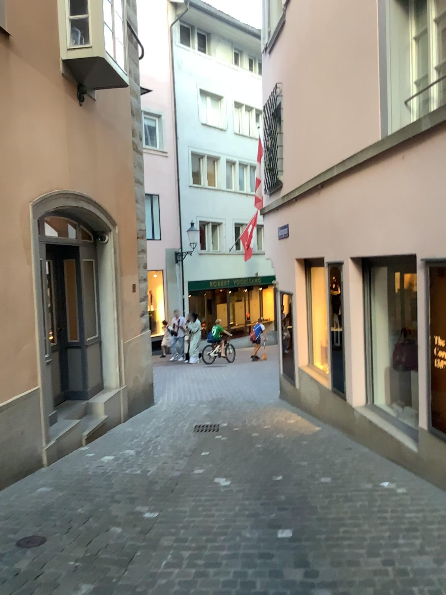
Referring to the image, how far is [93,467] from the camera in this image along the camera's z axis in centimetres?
484

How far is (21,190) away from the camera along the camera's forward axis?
15.5ft

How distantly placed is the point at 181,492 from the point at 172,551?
106 centimetres

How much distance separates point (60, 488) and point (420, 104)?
4524mm

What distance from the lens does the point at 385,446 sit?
489 cm

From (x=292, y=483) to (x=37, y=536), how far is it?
2.04 meters

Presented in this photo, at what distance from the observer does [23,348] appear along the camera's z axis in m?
4.63

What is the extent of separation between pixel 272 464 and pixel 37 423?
227cm

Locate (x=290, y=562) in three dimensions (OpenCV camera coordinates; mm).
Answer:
(391, 1552, 2834)

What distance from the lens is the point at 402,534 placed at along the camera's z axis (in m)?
3.11

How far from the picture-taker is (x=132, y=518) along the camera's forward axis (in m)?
3.56

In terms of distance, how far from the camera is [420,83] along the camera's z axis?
430 centimetres

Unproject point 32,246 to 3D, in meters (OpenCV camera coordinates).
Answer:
(-1.82, -0.43, 4.76)

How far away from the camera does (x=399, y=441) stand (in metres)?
4.77

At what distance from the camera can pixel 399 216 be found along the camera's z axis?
439 centimetres

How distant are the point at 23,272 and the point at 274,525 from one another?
3087 mm

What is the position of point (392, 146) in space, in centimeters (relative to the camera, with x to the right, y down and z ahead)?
(150, -127, 434)
